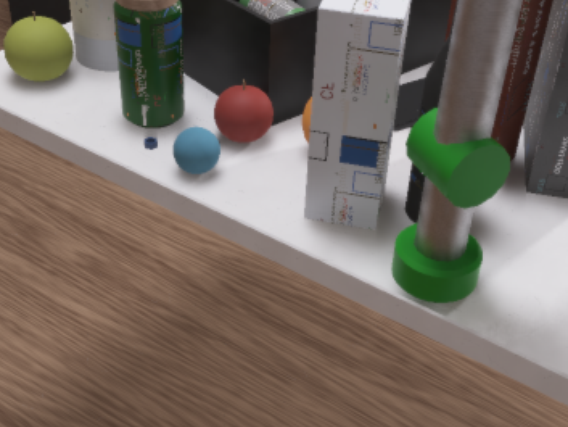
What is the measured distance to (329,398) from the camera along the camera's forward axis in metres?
1.433

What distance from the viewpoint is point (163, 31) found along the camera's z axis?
0.818 meters

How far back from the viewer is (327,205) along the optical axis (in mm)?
754

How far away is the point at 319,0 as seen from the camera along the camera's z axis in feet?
3.168

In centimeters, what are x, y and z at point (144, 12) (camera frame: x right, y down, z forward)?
(-13.5, -19.4, 80.5)

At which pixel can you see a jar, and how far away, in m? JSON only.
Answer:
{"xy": [150, 50], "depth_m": 0.825}

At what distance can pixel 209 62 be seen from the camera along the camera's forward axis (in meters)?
0.933

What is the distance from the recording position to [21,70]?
0.923m

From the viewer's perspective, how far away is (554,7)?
821 millimetres

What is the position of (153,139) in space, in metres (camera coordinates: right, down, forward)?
(-0.133, -0.076, 0.855)

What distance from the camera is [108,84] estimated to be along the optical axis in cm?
95.7
